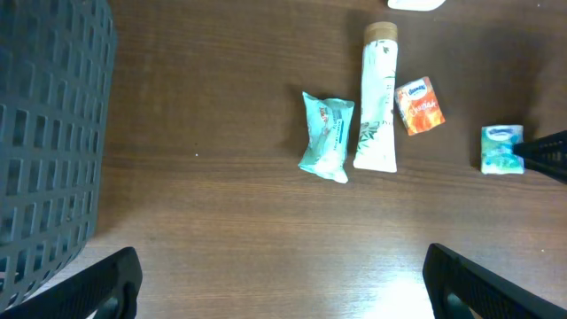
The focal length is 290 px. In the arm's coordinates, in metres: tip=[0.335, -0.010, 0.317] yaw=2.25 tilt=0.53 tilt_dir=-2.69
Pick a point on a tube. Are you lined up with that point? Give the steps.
Tube: pixel (375, 159)
Spot straight below the gripper: (253, 195)
Gap right in the image ≈ 0.167 m
Gap up in the image ≈ 0.054 m
Image right, in the arm's axes = (cos(yaw), sin(yaw)) = (cos(2.25), sin(2.25)) = (-0.628, 0.778)
Image up, in the arm's axes = (-sin(yaw), cos(yaw)) = (-0.778, -0.628)
Move = gap right · image right + gap up · image up = 0.167 · (-0.628, 0.778) + 0.054 · (-0.778, -0.628) = (-0.147, 0.096) m
New position = tip + move = (0.335, -0.010) + (-0.147, 0.096) = (0.188, 0.086) m
Length of the move = √((-0.147)² + 0.096²) = 0.176 m
Lined up (within 0.02 m)? 0.176 ≥ 0.02, so no
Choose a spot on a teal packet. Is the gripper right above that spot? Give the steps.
Teal packet: pixel (330, 112)
Spot straight below the gripper: (253, 195)
Gap right in the image ≈ 0.099 m
Gap up in the image ≈ 0.115 m
Image right, in the arm's axes = (cos(yaw), sin(yaw)) = (cos(2.25), sin(2.25)) = (-0.628, 0.778)
Image up, in the arm's axes = (-sin(yaw), cos(yaw)) = (-0.778, -0.628)
Move = gap right · image right + gap up · image up = 0.099 · (-0.628, 0.778) + 0.115 · (-0.778, -0.628) = (-0.152, 0.005) m
New position = tip + move = (0.335, -0.010) + (-0.152, 0.005) = (0.183, -0.005) m
Length of the move = √((-0.152)² + 0.005²) = 0.152 m
Lined up (within 0.02 m)? 0.152 ≥ 0.02, so no
